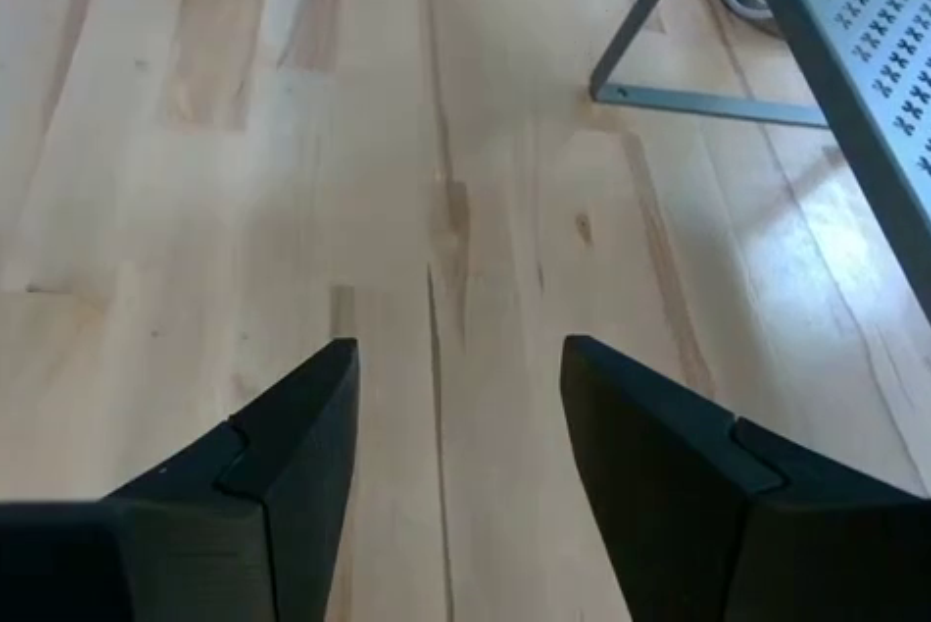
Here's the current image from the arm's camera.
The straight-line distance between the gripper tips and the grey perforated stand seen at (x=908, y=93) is 19 centimeters.
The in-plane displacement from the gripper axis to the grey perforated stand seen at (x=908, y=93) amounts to 15 centimeters to the right and 4 centimeters up.
